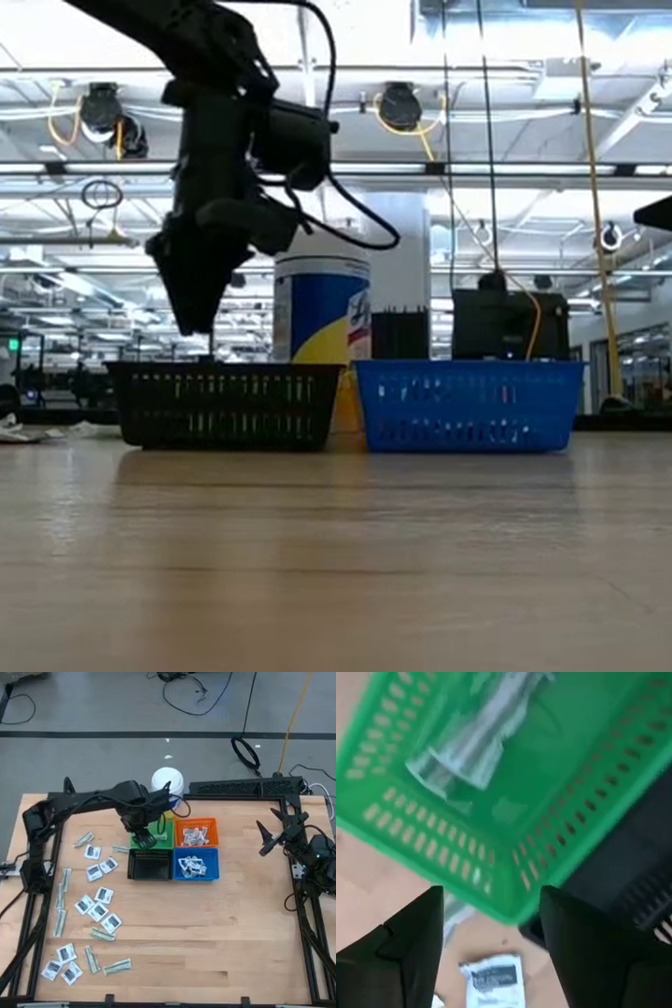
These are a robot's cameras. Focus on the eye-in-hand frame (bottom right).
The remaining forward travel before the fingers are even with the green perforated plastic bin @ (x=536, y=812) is 8 centimeters.
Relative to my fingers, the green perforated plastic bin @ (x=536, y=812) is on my right.
